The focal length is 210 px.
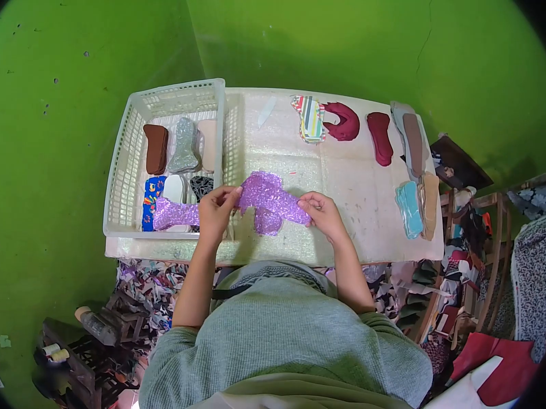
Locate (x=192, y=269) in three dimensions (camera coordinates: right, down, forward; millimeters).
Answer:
(-142, 117, 343)

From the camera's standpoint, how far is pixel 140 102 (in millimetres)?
509

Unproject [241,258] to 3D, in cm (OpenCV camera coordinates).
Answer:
(-8.2, 14.3, 54.2)

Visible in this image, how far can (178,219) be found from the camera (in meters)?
0.511

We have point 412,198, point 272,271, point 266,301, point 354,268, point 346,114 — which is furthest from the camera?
point 346,114

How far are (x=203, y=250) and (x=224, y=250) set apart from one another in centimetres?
20.9

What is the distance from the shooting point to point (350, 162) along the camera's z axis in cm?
62.9

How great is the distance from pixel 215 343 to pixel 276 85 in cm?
129.0

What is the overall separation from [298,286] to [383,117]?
0.646m

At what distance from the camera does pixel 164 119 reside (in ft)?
1.992

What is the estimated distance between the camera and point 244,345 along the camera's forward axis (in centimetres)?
19.6

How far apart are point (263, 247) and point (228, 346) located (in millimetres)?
364

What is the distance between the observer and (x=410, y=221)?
0.573 meters

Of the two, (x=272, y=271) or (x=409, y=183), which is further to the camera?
(x=409, y=183)

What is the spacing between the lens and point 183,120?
1.830ft

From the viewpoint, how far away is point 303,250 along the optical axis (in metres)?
0.563

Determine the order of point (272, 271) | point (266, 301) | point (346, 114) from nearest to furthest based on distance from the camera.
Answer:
1. point (266, 301)
2. point (272, 271)
3. point (346, 114)

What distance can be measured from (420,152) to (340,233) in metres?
0.545

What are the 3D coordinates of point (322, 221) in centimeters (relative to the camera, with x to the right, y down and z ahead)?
(9.7, 3.4, 40.5)

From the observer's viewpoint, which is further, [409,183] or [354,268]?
[409,183]

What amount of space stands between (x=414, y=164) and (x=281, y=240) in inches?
21.66

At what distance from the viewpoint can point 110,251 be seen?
496 mm

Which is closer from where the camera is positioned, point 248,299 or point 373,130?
point 248,299
